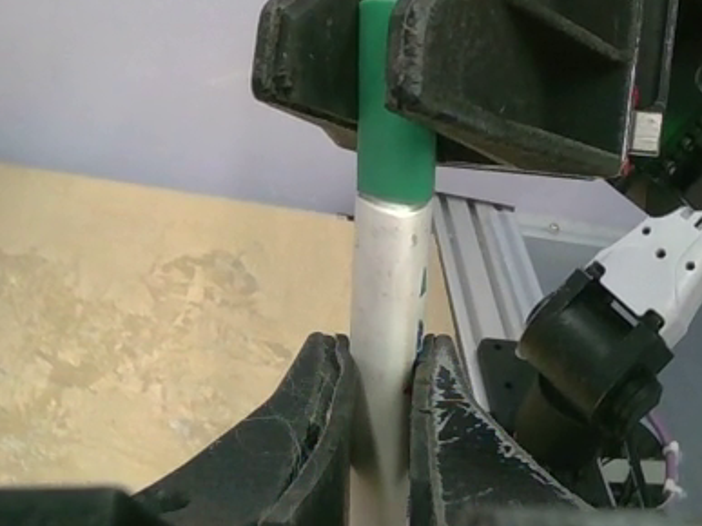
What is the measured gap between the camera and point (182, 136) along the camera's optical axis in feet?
2.310

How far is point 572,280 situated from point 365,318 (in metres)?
0.366

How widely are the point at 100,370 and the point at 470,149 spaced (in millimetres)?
461

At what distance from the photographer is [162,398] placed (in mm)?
529

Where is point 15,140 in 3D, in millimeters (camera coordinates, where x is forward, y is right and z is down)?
(696, -287, -106)

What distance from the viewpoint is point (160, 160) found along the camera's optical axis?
2.351 ft

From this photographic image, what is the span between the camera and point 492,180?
772 mm

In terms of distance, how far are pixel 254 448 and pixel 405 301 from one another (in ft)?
0.132

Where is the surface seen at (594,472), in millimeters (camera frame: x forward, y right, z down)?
(524, 165, 142)

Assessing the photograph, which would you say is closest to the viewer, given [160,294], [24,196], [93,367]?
[93,367]

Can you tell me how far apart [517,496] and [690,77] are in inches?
8.91

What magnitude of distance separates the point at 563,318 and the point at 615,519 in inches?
17.67

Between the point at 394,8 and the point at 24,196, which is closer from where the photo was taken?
the point at 394,8

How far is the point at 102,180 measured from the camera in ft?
2.254

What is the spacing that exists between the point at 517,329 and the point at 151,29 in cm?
38.9

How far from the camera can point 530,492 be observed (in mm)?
78

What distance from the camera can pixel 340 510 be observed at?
9.2 centimetres

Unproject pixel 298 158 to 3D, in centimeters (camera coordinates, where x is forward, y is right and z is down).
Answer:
(72.3, -4.7, -9.6)

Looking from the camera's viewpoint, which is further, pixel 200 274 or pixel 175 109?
pixel 175 109

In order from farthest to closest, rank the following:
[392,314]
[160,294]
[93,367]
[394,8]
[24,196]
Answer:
[24,196] > [160,294] > [93,367] > [392,314] > [394,8]

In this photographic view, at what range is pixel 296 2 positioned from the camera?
0.331 ft

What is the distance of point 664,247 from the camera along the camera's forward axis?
0.450 metres

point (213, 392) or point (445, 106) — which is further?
point (213, 392)
